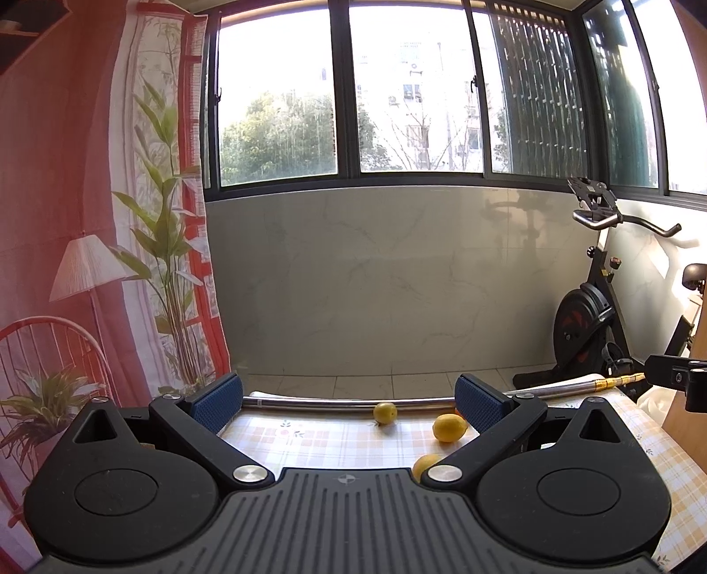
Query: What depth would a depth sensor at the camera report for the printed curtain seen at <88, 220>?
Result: Around 0.56 meters.
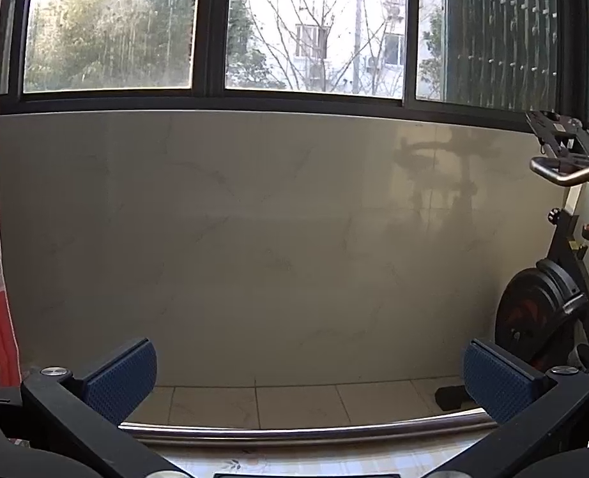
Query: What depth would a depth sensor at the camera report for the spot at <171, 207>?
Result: Around 1.54 meters.
